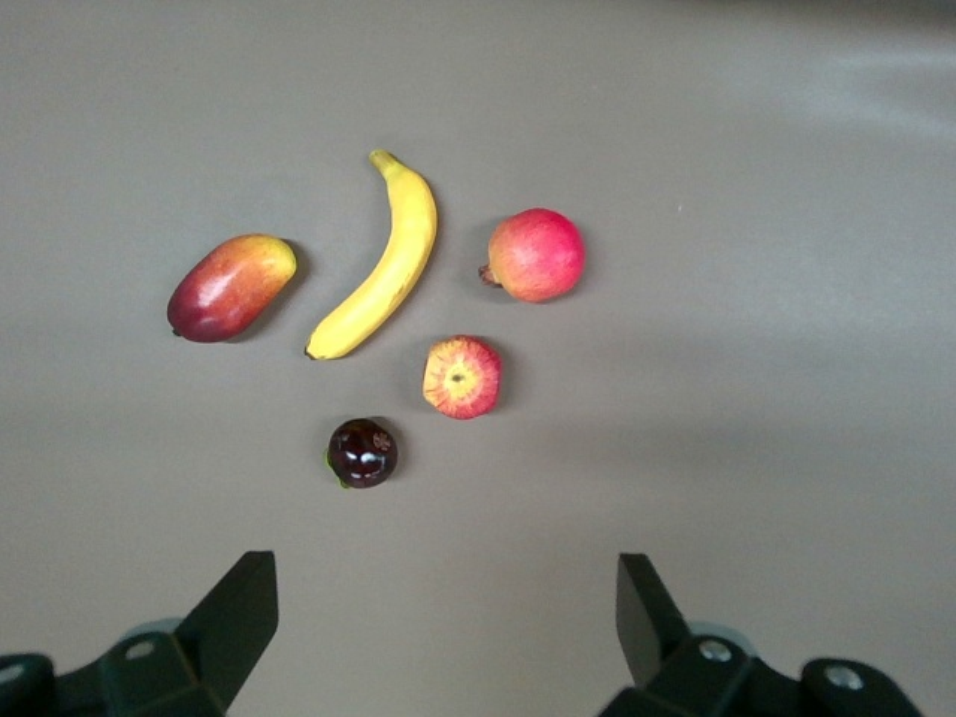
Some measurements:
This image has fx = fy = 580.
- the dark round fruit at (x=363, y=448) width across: 6.0 centimetres
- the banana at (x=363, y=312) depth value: 48.9 centimetres
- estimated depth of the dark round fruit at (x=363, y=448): 49.0 centimetres
